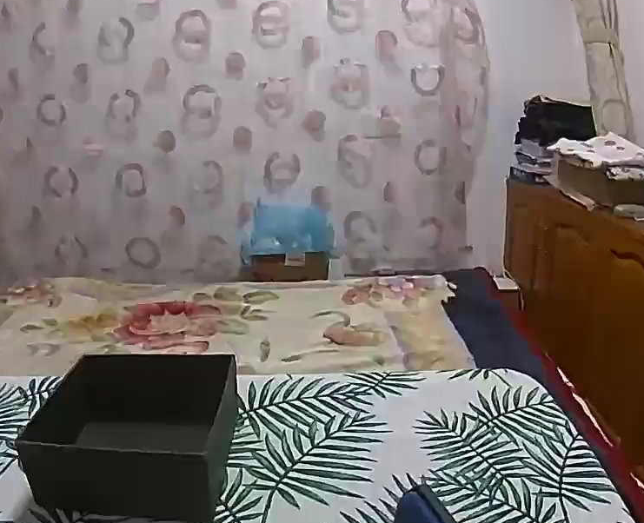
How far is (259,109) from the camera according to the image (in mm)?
2154

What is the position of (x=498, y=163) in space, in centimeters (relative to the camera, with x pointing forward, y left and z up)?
(229.4, -80.4, 44.7)

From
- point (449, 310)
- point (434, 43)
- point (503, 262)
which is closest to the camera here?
point (449, 310)

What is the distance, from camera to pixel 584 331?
168.5 cm

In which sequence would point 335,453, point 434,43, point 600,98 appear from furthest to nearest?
point 434,43 > point 600,98 > point 335,453

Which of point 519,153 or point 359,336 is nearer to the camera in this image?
point 359,336

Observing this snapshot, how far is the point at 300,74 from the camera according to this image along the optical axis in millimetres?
2132

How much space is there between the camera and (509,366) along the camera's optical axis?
1.099 metres

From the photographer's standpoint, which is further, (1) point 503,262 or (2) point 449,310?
(1) point 503,262

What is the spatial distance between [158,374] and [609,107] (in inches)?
83.14

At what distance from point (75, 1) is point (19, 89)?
0.462 meters

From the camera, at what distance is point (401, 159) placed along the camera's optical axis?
222.9 centimetres

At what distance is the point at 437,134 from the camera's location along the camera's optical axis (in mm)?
2205

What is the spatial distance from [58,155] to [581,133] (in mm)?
2192

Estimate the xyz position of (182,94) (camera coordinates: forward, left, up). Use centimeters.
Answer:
(209.5, 54.1, 70.4)

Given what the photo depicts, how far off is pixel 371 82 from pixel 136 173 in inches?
41.61

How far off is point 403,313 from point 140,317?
2.266 ft

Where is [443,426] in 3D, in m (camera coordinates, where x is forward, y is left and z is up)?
(0.408, -0.102, -0.126)

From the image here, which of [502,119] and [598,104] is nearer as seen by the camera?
[598,104]

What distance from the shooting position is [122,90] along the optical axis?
2.057 m

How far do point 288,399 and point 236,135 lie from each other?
1869 millimetres

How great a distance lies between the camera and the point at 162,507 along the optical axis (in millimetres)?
293

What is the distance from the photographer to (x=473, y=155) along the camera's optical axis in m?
2.248
